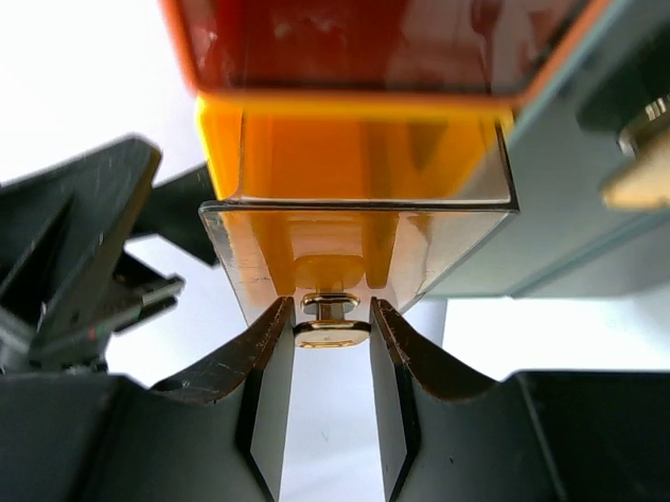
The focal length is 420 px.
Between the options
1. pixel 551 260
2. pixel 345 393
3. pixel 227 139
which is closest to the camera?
pixel 227 139

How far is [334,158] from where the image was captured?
0.321 ft

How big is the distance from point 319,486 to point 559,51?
0.731 metres

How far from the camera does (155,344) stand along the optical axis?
1.834ft

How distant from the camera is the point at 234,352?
0.093 metres

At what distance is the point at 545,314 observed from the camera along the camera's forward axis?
34.6cm

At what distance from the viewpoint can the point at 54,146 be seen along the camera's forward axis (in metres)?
0.499

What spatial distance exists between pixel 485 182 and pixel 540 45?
3.1 cm

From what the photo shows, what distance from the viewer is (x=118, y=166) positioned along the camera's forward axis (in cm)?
15.7

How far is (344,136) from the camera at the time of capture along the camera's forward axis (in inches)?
3.88

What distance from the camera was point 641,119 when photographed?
0.096 m

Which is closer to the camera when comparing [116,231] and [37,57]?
[116,231]

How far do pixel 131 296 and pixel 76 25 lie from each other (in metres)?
0.432

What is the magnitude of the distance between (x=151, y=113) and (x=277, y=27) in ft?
1.621

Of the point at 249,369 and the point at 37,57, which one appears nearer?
the point at 249,369

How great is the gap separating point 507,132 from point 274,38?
59mm

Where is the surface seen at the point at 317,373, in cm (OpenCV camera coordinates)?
(-2.6, 18.0, 61.7)

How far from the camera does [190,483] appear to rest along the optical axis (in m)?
0.054

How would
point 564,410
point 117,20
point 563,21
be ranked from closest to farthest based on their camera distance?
1. point 564,410
2. point 563,21
3. point 117,20

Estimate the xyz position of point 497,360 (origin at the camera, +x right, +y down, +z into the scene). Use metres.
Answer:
(0.165, 0.111, 0.423)

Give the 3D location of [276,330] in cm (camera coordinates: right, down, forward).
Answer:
(-1.5, 2.1, 10.8)

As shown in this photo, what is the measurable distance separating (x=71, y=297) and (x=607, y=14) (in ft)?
0.585
